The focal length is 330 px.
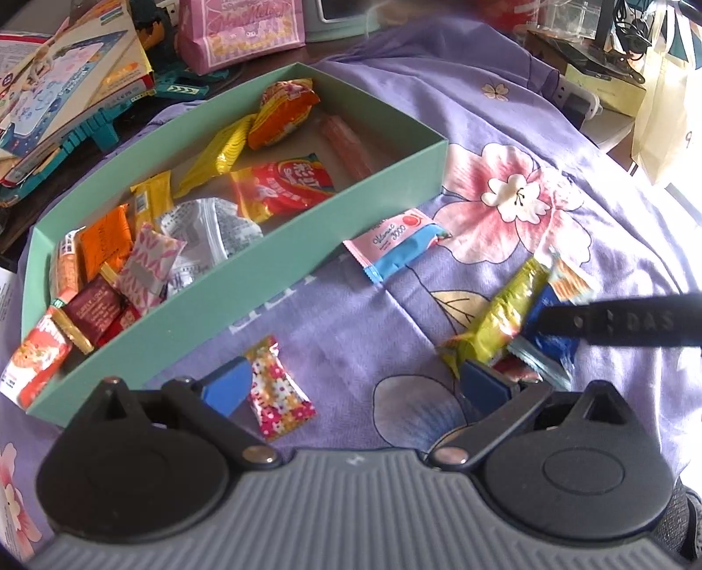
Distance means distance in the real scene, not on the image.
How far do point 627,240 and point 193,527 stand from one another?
35.2 centimetres

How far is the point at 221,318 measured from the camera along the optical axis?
0.210 m

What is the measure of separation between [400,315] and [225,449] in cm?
16.5

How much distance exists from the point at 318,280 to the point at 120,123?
49.0 cm

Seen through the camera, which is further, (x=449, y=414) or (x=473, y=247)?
(x=473, y=247)

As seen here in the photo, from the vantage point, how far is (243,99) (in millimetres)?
326

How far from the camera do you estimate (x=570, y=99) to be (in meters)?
0.371

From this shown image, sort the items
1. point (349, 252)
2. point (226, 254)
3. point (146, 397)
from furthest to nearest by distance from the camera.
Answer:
point (349, 252)
point (226, 254)
point (146, 397)

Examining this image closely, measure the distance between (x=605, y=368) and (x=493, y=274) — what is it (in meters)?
0.112

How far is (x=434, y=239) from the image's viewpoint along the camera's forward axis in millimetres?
236

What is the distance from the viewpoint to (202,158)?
294mm

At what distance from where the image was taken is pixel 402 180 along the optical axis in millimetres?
226

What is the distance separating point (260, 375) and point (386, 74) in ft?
1.372

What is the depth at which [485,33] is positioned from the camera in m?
0.406

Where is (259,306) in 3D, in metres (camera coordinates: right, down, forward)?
(-0.069, 0.017, 0.228)

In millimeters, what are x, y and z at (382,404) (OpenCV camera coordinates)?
(17, 73, 186)

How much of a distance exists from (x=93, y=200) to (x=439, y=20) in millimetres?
565

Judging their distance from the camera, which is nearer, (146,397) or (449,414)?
(146,397)

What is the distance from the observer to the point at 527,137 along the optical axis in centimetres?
31.3

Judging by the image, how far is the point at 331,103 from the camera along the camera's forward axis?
323 millimetres

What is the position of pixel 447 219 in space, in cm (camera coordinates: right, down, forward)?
(7.6, -5.2, 25.6)

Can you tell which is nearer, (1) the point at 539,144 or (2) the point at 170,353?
(2) the point at 170,353

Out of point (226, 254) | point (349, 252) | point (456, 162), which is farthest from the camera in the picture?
point (456, 162)
